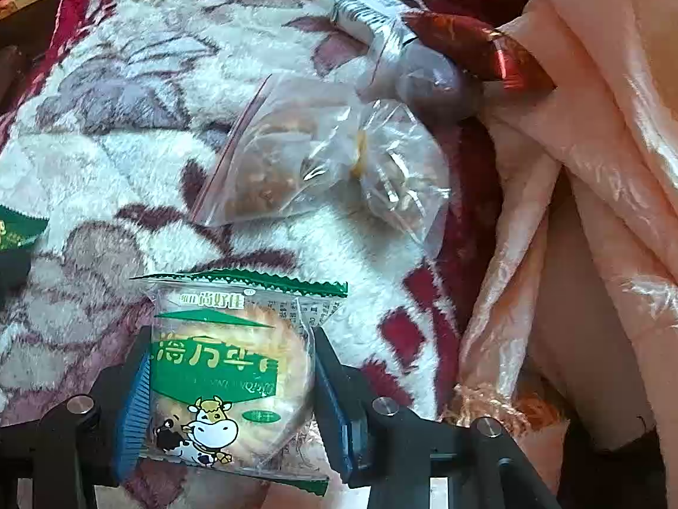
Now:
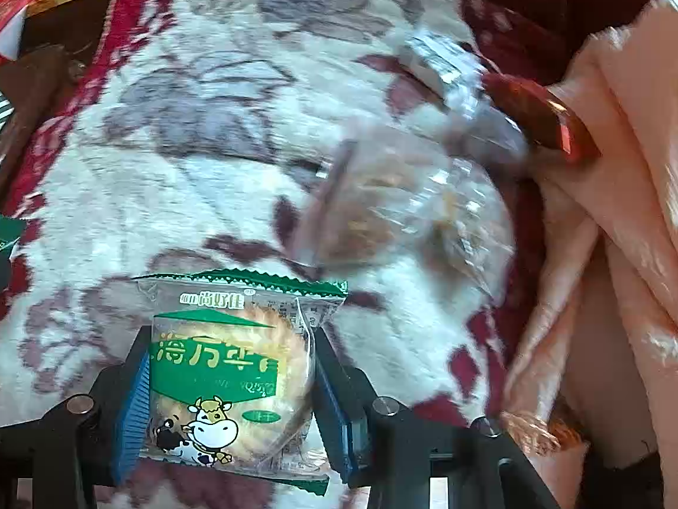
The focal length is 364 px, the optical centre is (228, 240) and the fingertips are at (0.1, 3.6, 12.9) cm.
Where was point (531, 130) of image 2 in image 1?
[466, 64]
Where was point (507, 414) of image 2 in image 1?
[463, 387]
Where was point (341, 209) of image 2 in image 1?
[239, 162]
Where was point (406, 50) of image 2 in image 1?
[335, 7]
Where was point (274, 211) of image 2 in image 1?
[182, 175]
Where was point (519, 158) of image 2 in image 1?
[450, 92]
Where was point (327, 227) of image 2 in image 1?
[227, 183]
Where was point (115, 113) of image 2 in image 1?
[47, 101]
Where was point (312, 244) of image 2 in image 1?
[215, 203]
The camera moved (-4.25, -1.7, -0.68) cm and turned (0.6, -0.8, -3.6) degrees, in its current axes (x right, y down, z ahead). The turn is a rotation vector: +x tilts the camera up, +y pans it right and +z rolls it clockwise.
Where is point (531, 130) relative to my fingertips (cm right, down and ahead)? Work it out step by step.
Match in image 1: (466, 64)
Lens distortion: too large to triangulate
Estimated depth ≈ 13.5 cm
Right of the camera ≈ 15.9 cm
Down from the camera ≈ -5.7 cm
From the fingertips = (right, down, depth) - fingertips = (15.9, -5.7, 13.5) - (0.1, 3.6, 12.9) = (15.8, -9.3, 0.6) cm
Between the fingers? no
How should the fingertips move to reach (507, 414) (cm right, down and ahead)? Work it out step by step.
Match in image 1: (463, 387)
Lens distortion: too large to triangulate
Estimated depth ≈ 12.6 cm
Right of the camera ≈ 13.9 cm
Down from the camera ≈ 8.7 cm
From the fingertips = (right, down, depth) - fingertips = (13.9, 8.7, 12.6) - (0.1, 3.6, 12.9) = (13.8, 5.1, -0.3) cm
Between the fingers? no
